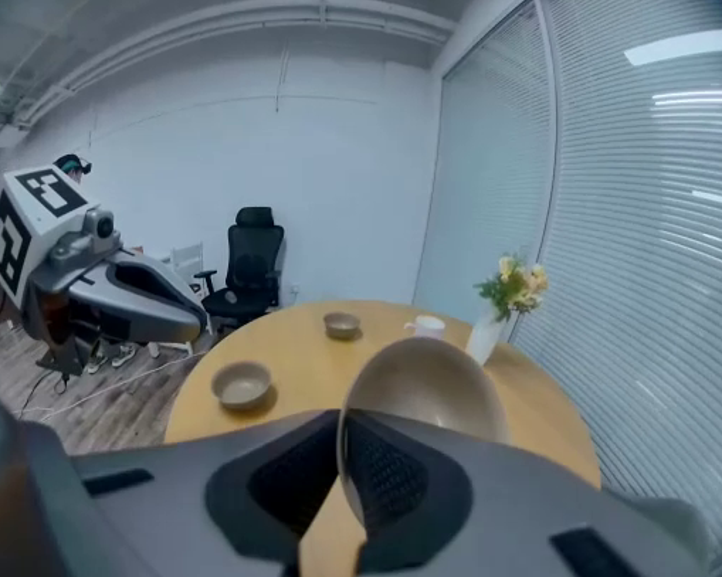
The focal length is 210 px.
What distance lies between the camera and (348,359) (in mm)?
536

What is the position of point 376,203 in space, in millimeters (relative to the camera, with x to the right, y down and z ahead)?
(144, -760, 1868)

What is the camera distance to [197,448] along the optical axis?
47 millimetres

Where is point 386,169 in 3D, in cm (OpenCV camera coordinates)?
(23.5, -105.7, 179.5)

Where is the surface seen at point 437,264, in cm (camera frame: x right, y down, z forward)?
(57.6, -18.5, 158.4)

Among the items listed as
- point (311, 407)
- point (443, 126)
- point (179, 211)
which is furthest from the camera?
point (179, 211)

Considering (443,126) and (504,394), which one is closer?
(504,394)

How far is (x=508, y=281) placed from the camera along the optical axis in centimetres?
43.1

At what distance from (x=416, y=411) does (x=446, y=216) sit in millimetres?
1602

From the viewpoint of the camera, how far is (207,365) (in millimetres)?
421

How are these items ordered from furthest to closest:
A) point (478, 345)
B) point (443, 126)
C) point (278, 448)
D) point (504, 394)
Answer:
point (443, 126)
point (478, 345)
point (504, 394)
point (278, 448)

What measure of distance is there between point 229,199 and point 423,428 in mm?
2243

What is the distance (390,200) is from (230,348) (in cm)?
177.4

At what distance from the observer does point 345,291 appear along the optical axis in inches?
82.69

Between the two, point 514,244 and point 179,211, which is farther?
point 179,211

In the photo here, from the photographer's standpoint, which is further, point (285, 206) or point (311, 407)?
point (285, 206)

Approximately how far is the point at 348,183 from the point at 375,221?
41.4 centimetres

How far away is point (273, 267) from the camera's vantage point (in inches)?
69.99

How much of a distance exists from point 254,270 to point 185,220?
0.945 metres

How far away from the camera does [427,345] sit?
132 mm

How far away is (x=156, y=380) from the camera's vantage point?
3.501 ft

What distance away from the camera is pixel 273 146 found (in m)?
1.643

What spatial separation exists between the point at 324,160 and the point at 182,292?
194.9 centimetres
